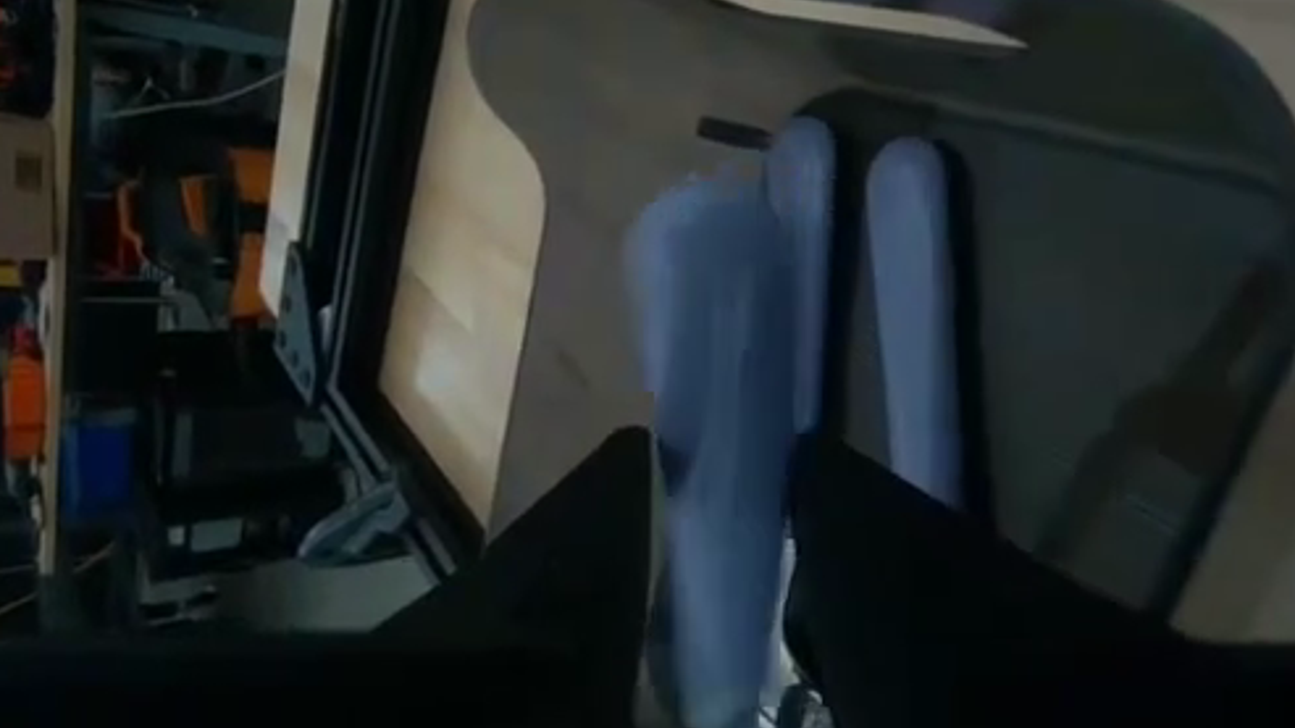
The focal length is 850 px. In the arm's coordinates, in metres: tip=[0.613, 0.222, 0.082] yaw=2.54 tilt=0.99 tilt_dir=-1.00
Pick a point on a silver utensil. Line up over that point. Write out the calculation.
Silver utensil: at (718, 295)
Spot straight below the gripper: (738, 474)
Error right in the image ≈ 0.005 m, after correcting for the viewing angle (in raw pixels, the point is left of the landing spot)
Error up in the image ≈ 0.023 m
Image right, in the arm's axes = (cos(yaw), sin(yaw)) = (cos(2.54), sin(2.54)) = (-0.824, 0.566)
Image up, in the arm's axes = (-sin(yaw), cos(yaw)) = (-0.566, -0.824)
Move = error right · image right + error up · image up = 0.005 · (-0.824, 0.566) + 0.023 · (-0.566, -0.824) = (-0.017, -0.016) m
New position = tip + move = (0.613, 0.222) + (-0.017, -0.016) = (0.596, 0.206) m
Distance to move = √((-0.017)² + (-0.016)²) = 0.023 m
Already lined up (within 0.02 m)? 0.023 ≥ 0.02, so no
